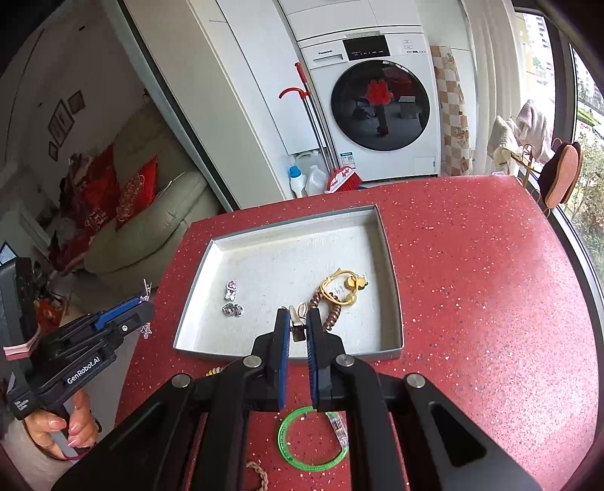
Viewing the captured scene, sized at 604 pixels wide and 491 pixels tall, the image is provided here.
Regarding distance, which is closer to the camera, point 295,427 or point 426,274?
point 295,427

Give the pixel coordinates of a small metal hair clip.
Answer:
(298,324)

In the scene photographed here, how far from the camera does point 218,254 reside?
0.42 m

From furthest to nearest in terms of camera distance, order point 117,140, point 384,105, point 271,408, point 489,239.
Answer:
point 117,140
point 384,105
point 489,239
point 271,408

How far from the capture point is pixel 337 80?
2.725ft

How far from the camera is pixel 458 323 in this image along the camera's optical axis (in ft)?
0.69

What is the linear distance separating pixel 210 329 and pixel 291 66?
1143mm

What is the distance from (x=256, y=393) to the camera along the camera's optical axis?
0.216ft

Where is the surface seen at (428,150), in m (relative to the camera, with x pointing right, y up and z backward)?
(0.725, 0.591, -1.022)

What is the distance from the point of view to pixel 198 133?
0.86m

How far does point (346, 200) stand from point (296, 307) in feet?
0.73

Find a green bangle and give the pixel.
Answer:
[313, 440]

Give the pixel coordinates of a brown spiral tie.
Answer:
[332,313]

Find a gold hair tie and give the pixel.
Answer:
(341, 286)

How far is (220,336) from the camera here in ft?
1.01

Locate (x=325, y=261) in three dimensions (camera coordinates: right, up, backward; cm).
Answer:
(4.2, -0.5, -33.0)

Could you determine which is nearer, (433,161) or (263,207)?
(263,207)

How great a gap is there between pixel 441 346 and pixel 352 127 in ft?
3.67

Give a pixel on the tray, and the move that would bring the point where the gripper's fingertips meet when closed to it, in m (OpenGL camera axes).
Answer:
(286, 257), offset (-0.015, 0.038, -0.232)

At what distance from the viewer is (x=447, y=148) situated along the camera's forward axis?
1.01 metres

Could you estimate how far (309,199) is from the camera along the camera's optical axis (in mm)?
447

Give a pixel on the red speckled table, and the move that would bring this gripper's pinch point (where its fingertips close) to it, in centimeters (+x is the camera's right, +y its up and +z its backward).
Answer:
(471, 283), offset (21.9, 0.4, -9.9)

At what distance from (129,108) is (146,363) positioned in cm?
225.8
